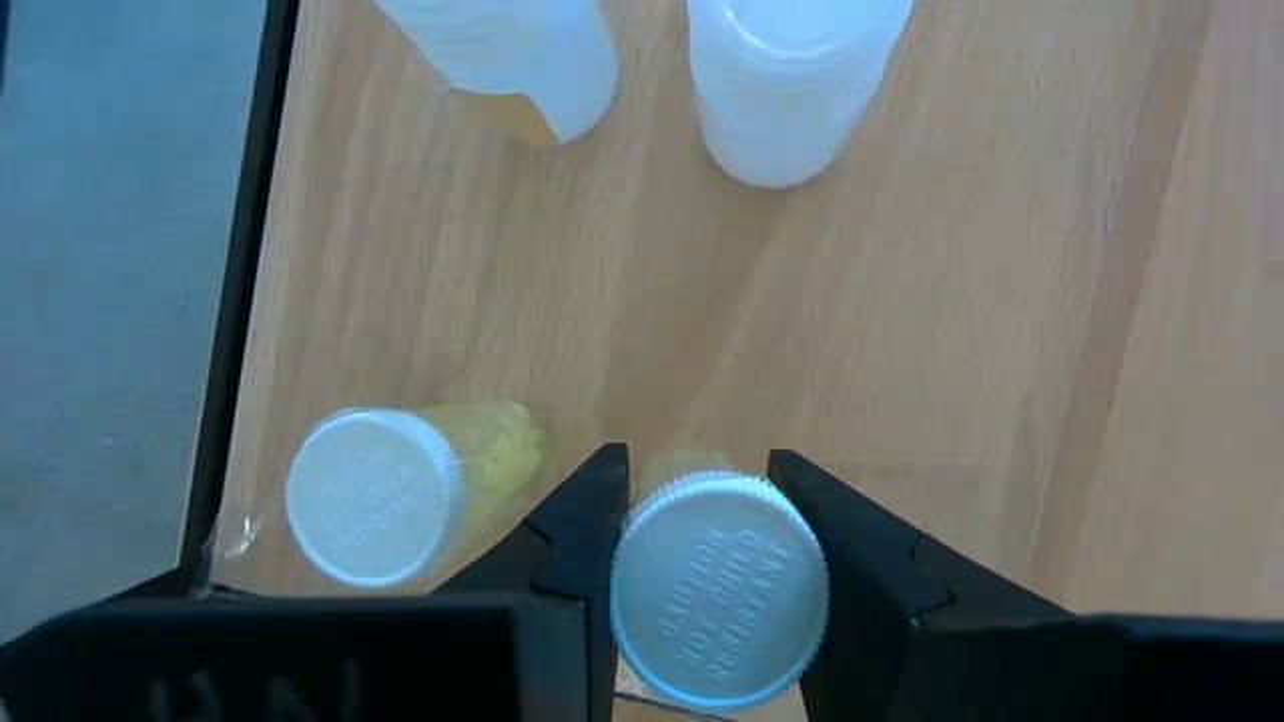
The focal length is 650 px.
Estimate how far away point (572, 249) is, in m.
0.150
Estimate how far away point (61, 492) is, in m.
1.031
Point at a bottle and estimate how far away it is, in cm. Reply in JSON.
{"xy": [787, 57], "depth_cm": 9.0}
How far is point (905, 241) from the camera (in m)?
0.143
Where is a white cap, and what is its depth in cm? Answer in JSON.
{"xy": [376, 474], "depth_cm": 9.6}
